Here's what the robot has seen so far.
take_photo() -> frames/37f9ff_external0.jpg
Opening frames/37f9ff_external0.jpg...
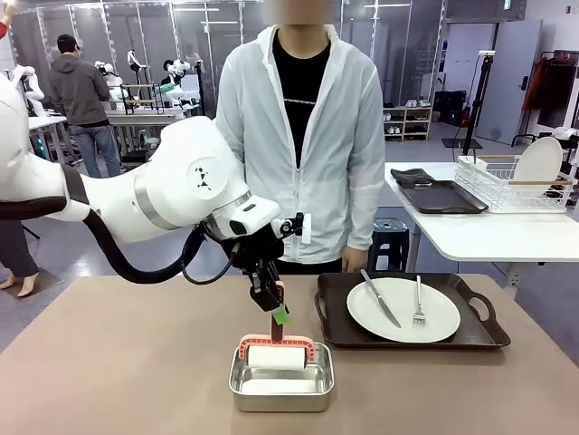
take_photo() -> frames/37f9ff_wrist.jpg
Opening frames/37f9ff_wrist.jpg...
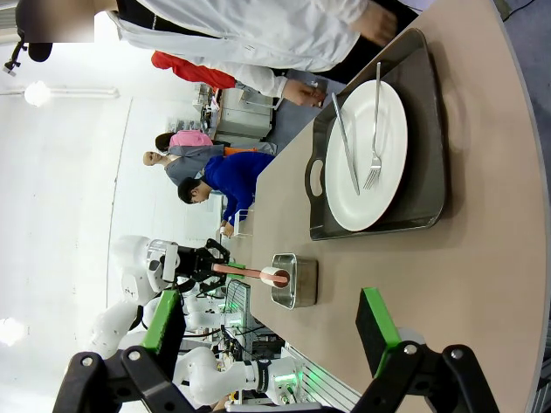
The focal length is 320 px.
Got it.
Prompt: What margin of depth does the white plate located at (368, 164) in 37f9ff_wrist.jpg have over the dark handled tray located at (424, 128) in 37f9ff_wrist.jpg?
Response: around 12.1 cm

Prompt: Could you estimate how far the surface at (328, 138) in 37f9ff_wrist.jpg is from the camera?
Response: around 68.7 cm

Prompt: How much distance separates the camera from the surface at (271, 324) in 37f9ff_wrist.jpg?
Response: around 97.8 cm

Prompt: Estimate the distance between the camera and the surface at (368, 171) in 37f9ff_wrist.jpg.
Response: around 51.5 cm

